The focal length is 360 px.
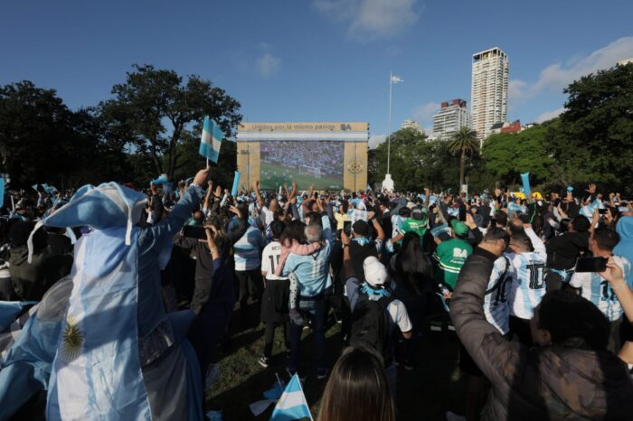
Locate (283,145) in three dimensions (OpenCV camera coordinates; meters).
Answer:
(-5.09, -9.97, 55.16)

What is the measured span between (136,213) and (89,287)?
0.40 m

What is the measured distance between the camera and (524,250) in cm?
383

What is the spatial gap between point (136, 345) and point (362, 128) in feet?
177

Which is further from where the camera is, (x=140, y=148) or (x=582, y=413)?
(x=140, y=148)

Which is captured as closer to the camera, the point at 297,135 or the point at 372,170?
the point at 297,135

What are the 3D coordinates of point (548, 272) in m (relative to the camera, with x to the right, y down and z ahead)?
(3.15, 0.84, 4.86)

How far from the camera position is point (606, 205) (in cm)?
1090

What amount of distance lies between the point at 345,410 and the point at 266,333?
11.0 ft

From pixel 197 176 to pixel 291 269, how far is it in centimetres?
214

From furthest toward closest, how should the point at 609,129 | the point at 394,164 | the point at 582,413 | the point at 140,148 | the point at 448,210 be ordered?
the point at 394,164
the point at 140,148
the point at 609,129
the point at 448,210
the point at 582,413

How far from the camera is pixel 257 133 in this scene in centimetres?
5531

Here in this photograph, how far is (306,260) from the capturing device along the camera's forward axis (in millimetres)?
4180

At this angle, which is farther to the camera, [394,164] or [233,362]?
[394,164]

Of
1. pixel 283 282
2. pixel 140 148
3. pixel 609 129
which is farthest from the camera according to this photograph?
pixel 140 148

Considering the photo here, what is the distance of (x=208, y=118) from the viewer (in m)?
4.25

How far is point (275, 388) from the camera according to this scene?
3.98 m

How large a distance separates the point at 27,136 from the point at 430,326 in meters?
34.7

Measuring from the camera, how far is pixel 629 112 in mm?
28703

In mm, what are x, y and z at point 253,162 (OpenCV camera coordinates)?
(-9693, -7461, 55156)

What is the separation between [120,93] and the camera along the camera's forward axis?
3312 cm

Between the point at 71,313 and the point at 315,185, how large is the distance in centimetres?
4996

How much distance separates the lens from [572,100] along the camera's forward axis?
3184 centimetres
